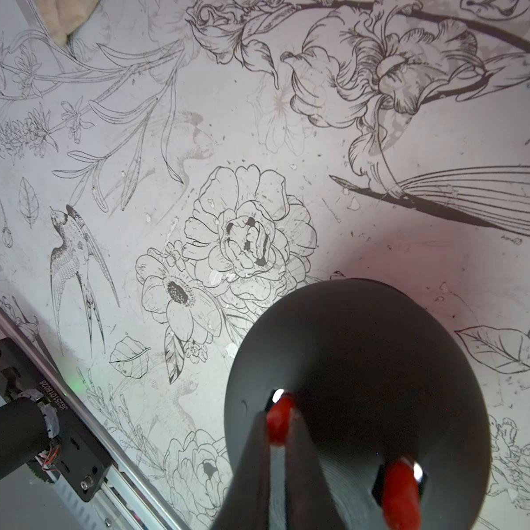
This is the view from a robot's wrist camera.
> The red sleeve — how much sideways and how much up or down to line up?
right: 1 mm / up: 5 mm
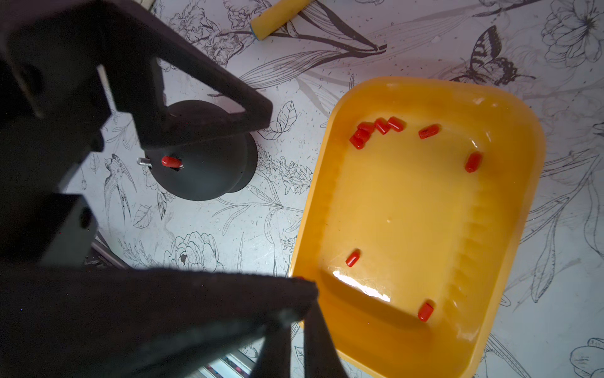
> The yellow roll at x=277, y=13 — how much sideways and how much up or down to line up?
left: 28 mm / up: 154 mm
